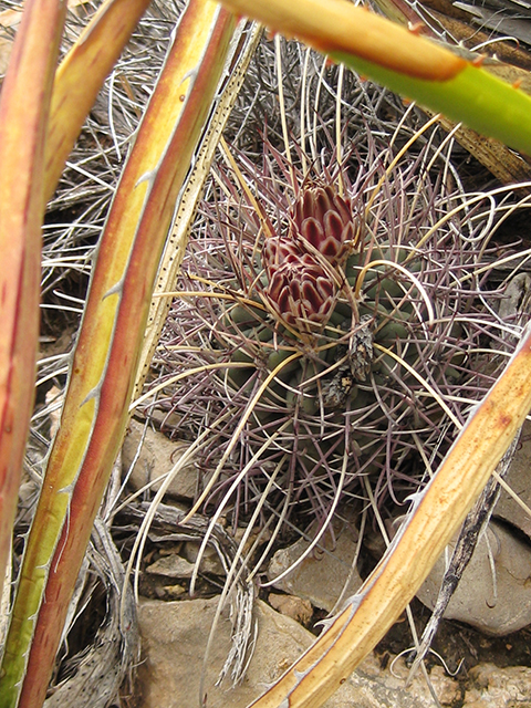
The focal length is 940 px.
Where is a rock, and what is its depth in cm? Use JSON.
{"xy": [319, 570], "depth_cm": 32.5}
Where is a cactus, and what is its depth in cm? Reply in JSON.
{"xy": [329, 325], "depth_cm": 30.0}
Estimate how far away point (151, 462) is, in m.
0.356
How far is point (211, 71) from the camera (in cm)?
21.5
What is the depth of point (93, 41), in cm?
20.6
